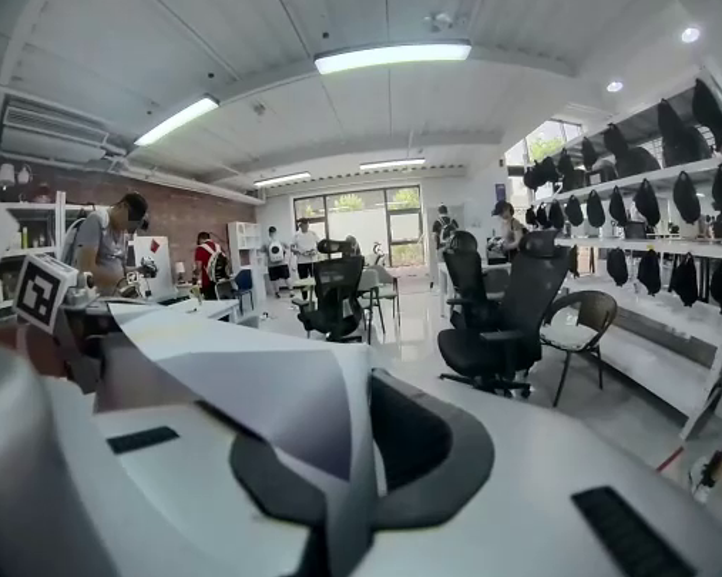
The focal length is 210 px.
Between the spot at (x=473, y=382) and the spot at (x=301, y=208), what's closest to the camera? The spot at (x=473, y=382) sits closer.
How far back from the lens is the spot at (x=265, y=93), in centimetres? Somewhere near 168 cm.
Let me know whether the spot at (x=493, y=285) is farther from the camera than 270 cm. Nope
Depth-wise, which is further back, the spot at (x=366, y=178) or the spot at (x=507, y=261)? That would be the spot at (x=366, y=178).
